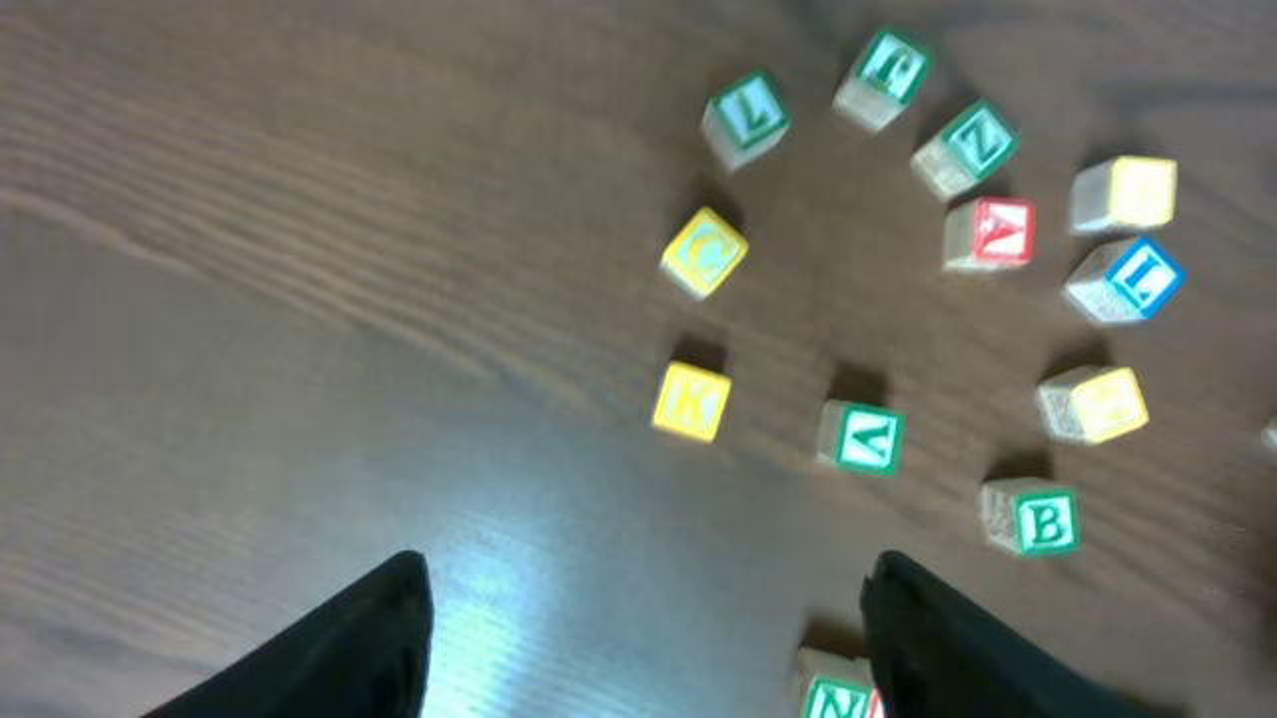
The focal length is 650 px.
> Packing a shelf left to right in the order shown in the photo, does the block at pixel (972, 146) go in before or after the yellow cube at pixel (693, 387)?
After
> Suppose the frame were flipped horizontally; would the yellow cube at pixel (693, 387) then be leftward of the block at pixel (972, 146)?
No
